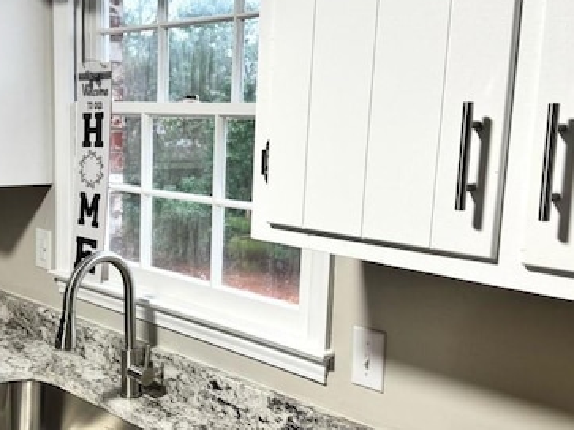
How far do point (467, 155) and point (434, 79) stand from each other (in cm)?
11

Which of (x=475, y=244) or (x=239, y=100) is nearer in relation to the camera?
(x=475, y=244)

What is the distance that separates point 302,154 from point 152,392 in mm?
900

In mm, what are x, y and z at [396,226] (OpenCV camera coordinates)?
(149, 17, 978)

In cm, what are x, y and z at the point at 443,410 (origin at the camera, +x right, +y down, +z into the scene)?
(28, 35, 127)

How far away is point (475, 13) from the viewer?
34.7 inches

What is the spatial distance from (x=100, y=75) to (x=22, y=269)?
2.45ft

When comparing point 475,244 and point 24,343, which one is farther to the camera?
point 24,343

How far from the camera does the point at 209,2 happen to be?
1730 mm

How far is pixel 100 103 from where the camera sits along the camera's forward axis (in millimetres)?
1887

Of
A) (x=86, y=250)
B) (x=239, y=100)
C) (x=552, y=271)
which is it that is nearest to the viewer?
(x=552, y=271)

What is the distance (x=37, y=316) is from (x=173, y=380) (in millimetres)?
651

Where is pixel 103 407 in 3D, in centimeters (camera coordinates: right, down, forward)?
(-44, 46, 164)

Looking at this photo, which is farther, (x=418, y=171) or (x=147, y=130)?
(x=147, y=130)

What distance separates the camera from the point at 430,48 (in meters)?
0.92

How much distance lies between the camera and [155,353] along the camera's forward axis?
1.75 meters

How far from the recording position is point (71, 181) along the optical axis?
2.02 m

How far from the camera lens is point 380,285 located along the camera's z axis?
53.3 inches

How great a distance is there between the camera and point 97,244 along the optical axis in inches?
76.2

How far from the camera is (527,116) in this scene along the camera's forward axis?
0.85 meters

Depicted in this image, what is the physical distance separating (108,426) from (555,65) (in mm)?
1288

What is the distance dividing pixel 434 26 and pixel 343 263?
1.96 feet

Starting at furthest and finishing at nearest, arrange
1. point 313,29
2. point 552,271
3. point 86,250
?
point 86,250
point 313,29
point 552,271
